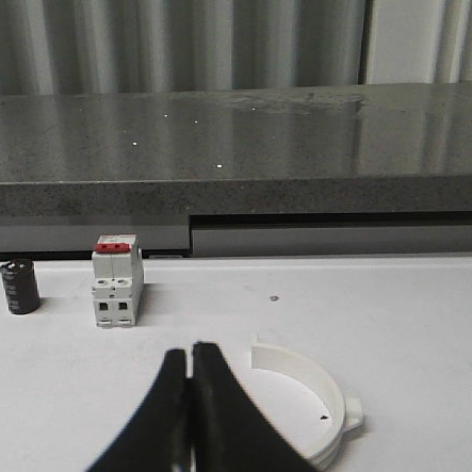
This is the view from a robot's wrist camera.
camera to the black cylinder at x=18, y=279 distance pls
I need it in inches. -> 19.3
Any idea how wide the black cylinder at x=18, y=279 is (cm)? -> 2.9
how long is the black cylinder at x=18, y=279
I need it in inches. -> 2.1
